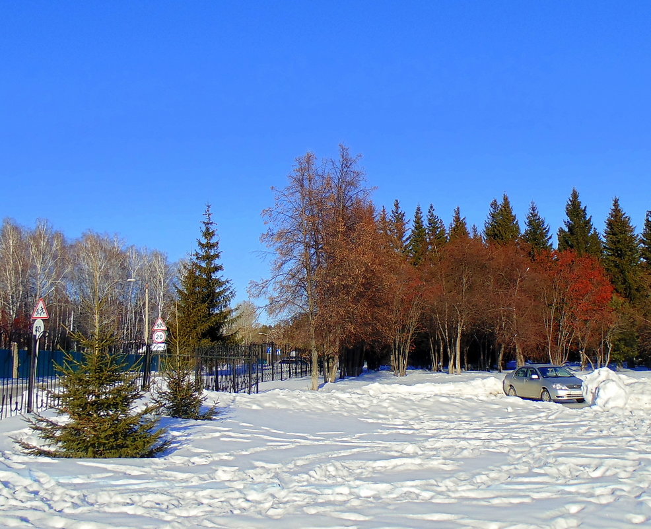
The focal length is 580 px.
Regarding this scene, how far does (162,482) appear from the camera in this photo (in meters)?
7.50

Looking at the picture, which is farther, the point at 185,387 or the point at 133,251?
the point at 133,251

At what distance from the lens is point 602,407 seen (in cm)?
1847

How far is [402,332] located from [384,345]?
401cm

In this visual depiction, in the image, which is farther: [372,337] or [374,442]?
[372,337]

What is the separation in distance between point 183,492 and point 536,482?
4.55 m

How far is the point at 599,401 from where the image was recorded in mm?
18734

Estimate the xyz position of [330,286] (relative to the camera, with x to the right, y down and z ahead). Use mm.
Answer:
(222, 975, 26125)

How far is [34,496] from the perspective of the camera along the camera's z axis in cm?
651

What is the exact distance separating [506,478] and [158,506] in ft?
15.1

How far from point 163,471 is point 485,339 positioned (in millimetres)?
47272

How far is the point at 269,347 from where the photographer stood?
36531mm

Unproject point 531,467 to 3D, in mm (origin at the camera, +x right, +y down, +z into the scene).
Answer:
(3079, 3044, 8742)

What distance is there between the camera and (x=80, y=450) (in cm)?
895

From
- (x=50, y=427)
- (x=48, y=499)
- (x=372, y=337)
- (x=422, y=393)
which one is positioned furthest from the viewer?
(x=372, y=337)

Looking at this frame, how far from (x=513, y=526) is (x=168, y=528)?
3.35m

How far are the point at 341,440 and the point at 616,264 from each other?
62121 millimetres

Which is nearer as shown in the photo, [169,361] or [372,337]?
[169,361]

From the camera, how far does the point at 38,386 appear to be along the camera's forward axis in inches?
427

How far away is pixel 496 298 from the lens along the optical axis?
143ft

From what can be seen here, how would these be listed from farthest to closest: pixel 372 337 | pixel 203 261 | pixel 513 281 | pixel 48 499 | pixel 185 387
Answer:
pixel 513 281, pixel 203 261, pixel 372 337, pixel 185 387, pixel 48 499

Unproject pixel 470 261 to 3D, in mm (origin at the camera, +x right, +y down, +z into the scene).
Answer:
(10951, -249, 44125)

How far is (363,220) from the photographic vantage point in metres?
28.2
